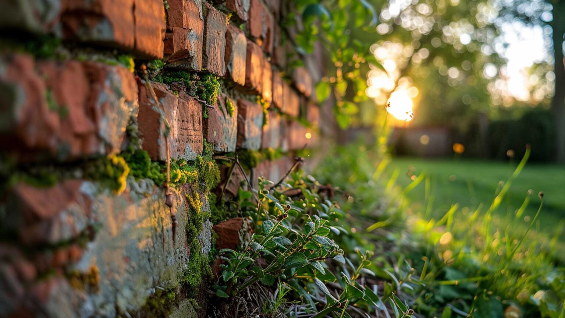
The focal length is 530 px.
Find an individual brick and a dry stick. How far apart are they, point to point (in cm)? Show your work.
Individual brick: at (72, 107), depth ≈ 33.8 cm
Dry stick: at (166, 146), depth ≈ 43.2 cm
Offset across the image ≈ 4.6 cm
Depth offset = 43.2 − 33.8 = 9.4 cm
Distance = √(offset across the image² + depth offset²) = √(4.6² + 9.4²) = 10.5 cm
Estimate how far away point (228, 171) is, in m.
0.60
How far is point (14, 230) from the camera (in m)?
0.31
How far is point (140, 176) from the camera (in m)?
0.41
